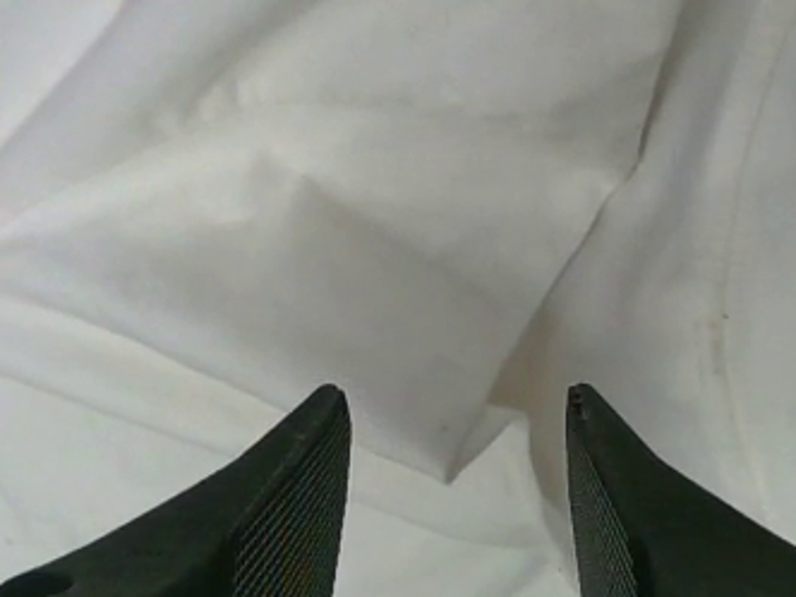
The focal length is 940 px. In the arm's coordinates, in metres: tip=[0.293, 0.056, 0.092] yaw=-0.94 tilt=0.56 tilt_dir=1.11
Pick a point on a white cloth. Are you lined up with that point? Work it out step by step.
White cloth: at (439, 80)
Going straight down, the gripper lands at: (559, 246)
Offset right in the picture ≈ -0.027 m
Offset up in the picture ≈ 0.038 m
Picture right, in the arm's axes = (cos(yaw), sin(yaw)) = (cos(-0.94), sin(-0.94)) = (0.590, -0.808)
Picture up, in the arm's axes = (-sin(yaw), cos(yaw)) = (0.808, 0.590)
Move = offset right × picture right + offset up × picture up = -0.027 × (0.590, -0.808) + 0.038 × (0.808, 0.590) = (0.015, 0.044) m
New position = tip + move = (0.293, 0.056) + (0.015, 0.044) = (0.308, 0.100) m
Distance to move = √(0.015² + 0.044²) = 0.046 m
Lined up (within 0.02 m)? 0.046 ≥ 0.02, so no
